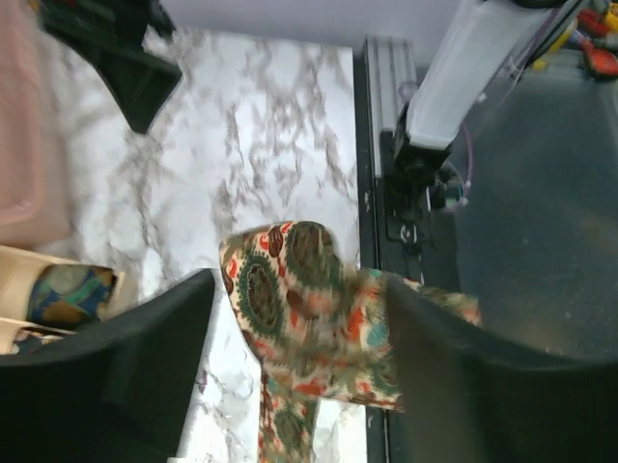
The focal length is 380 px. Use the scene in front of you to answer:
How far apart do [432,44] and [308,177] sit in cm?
38.3

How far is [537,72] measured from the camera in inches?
29.94

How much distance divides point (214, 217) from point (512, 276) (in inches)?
18.37

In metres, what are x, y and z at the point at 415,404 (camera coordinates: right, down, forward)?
(0.026, 0.042, 0.093)

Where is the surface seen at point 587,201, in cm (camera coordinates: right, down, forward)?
(49.3, -6.3, 66.8)

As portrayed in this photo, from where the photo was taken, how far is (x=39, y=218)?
1.406 ft

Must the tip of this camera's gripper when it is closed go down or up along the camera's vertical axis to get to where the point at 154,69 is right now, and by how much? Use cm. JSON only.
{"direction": "up", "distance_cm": 15.2}

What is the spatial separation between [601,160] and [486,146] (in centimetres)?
23.7

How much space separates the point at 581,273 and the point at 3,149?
0.802 m

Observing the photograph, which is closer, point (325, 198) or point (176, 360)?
point (176, 360)

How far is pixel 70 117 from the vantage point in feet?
1.872

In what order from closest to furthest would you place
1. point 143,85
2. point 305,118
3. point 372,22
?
point 143,85 → point 305,118 → point 372,22

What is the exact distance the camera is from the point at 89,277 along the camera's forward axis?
0.416 meters

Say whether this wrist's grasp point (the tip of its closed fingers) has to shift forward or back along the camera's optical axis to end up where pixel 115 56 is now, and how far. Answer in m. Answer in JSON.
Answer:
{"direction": "forward", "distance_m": 0.134}

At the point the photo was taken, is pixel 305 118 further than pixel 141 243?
Yes

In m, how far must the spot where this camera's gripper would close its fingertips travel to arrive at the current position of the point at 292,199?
0.438

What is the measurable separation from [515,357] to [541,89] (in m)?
0.857

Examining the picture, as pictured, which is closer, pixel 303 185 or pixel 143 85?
pixel 143 85

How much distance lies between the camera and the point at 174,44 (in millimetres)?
648

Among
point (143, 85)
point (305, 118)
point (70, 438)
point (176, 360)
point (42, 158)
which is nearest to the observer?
point (70, 438)

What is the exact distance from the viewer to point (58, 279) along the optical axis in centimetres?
40.3

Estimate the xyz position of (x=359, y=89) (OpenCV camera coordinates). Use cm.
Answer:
(8.7, -26.6, 68.1)

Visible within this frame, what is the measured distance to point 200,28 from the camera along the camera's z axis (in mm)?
687

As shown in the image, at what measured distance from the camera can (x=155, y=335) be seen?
0.296 feet

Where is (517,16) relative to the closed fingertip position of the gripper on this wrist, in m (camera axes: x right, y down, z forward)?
(0.171, -0.194, 0.150)

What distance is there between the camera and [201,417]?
0.457m

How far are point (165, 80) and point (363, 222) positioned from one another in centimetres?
35.7
